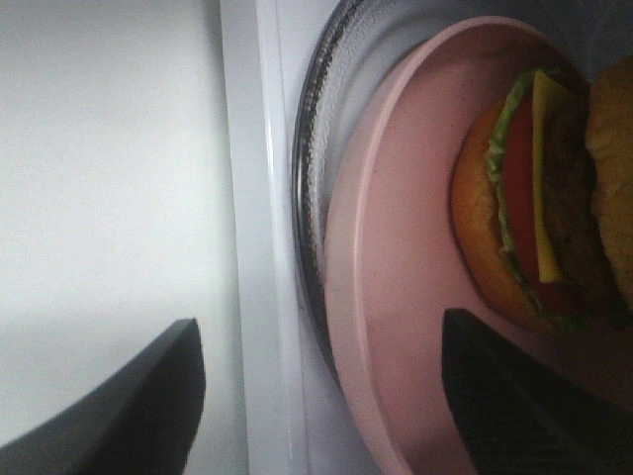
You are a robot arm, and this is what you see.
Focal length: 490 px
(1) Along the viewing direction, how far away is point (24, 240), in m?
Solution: 0.166 metres
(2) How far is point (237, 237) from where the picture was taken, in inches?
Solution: 7.3 inches
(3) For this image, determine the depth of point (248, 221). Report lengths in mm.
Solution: 178 millimetres
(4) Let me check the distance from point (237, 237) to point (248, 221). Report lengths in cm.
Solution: 1.0 centimetres
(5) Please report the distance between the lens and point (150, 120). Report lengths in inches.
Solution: 7.6 inches
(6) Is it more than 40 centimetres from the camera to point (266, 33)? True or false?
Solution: False
